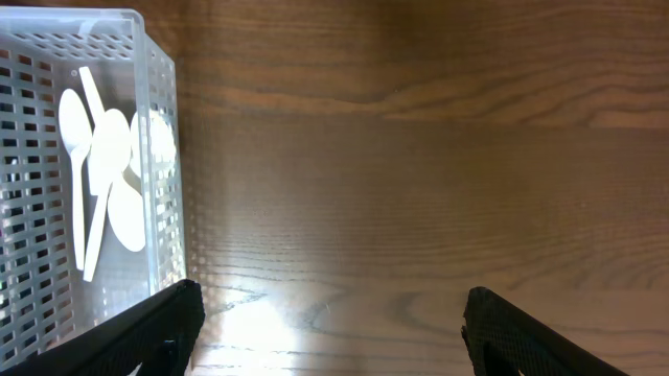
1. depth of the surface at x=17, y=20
22.8 centimetres.
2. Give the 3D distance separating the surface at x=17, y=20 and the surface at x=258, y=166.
19.9 centimetres.
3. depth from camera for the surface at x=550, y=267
36.9 centimetres.
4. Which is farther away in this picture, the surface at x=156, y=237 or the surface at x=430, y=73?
The surface at x=430, y=73.
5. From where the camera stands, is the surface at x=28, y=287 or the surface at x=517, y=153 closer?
The surface at x=28, y=287.
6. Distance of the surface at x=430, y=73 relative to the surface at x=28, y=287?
40.8 centimetres.
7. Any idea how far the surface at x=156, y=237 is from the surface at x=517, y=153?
34.9 centimetres.
